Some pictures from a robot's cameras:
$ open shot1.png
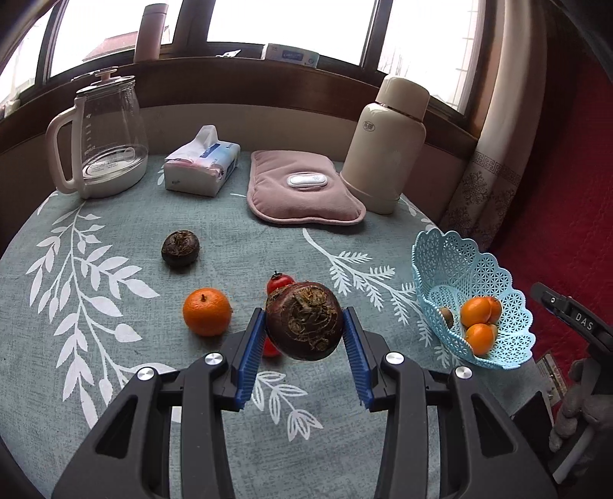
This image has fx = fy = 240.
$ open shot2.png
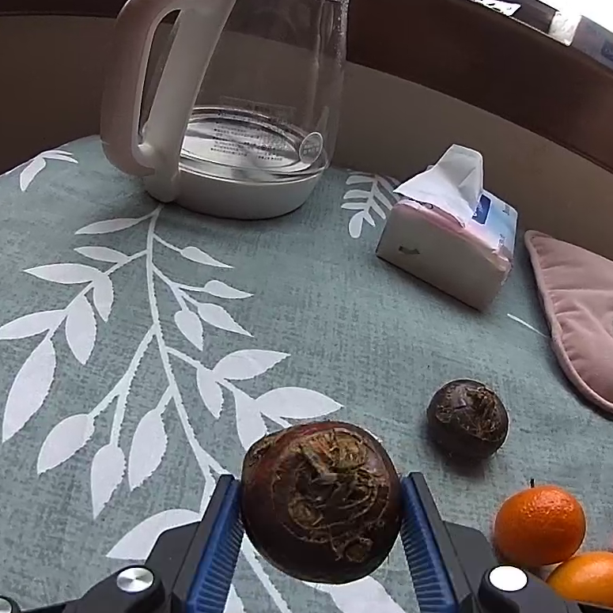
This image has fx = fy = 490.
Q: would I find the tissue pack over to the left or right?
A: right
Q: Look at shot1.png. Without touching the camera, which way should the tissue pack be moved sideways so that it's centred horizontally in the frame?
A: right
